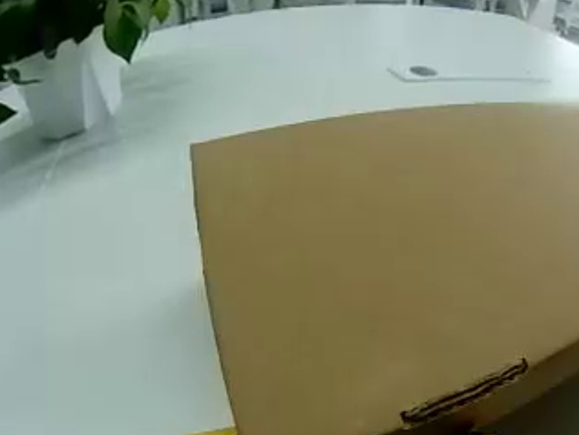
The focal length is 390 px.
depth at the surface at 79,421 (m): 0.174
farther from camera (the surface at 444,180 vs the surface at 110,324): surface at 110,324
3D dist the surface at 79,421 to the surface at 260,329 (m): 0.158
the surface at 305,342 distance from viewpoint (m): 0.098
